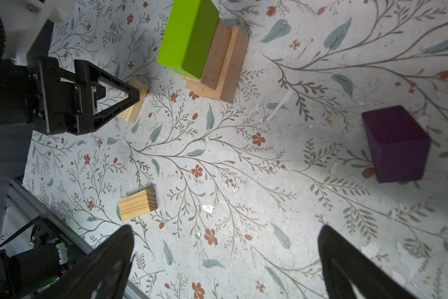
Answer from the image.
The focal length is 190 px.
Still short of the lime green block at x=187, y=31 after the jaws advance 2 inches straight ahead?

Yes

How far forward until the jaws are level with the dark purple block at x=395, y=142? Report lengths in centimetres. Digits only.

5.1

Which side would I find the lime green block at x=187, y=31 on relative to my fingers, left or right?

left

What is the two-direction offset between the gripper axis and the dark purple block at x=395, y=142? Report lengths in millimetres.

right 122 and up 20

